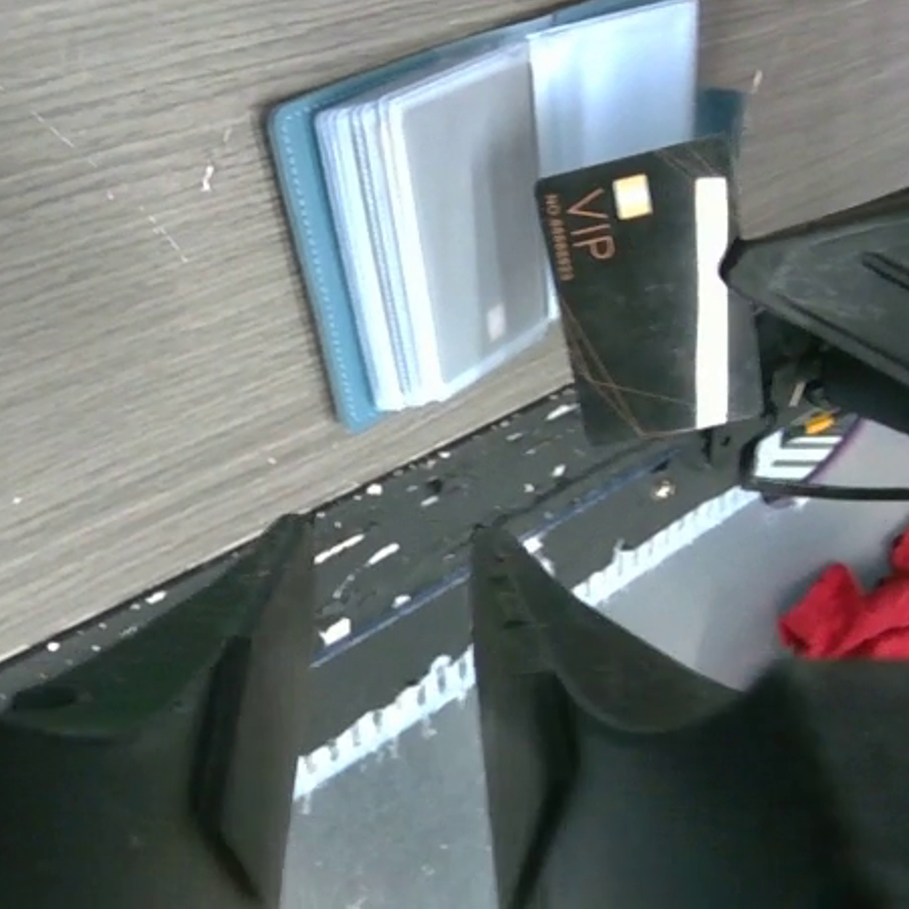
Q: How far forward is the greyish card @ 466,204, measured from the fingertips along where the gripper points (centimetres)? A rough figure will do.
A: 13 centimetres.
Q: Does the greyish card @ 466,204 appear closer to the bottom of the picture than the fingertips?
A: No.
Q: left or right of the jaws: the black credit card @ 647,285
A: Right.
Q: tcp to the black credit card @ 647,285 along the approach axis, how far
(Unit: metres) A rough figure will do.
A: 0.11 metres.
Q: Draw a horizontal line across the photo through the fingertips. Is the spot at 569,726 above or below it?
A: Below.
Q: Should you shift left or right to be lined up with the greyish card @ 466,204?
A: Right.
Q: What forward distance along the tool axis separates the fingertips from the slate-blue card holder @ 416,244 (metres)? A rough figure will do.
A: 0.12 metres.
